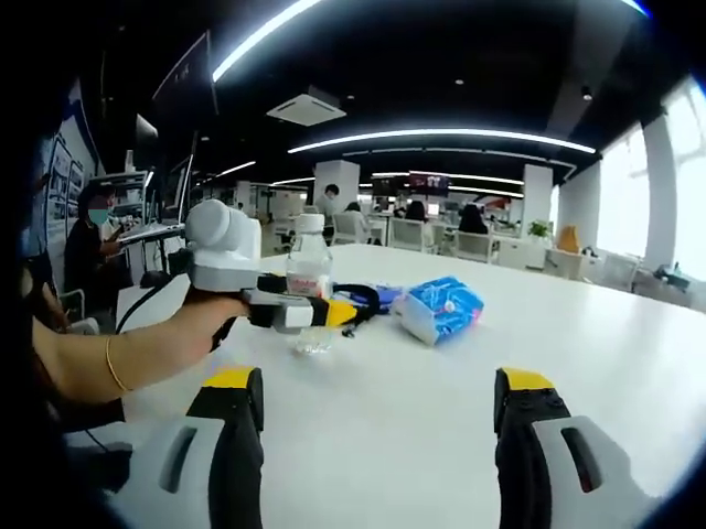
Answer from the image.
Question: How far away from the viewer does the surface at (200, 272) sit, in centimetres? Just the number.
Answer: 14.6

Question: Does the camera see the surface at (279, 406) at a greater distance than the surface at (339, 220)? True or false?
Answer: False

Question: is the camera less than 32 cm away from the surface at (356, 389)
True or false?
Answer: True

